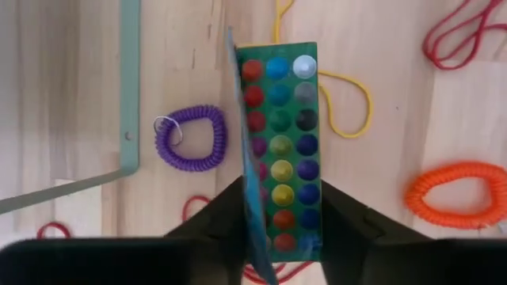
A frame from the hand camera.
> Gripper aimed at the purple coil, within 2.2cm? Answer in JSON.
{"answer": false}
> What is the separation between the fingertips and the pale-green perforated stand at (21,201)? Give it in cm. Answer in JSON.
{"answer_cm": 11.8}
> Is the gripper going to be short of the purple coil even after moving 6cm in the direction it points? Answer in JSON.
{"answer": true}
